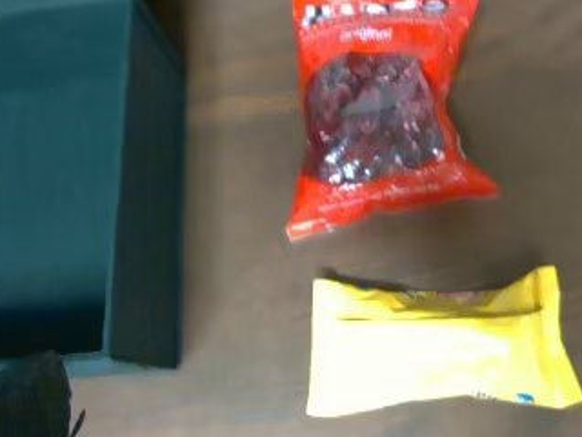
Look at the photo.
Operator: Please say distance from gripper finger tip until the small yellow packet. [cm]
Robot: 19.2
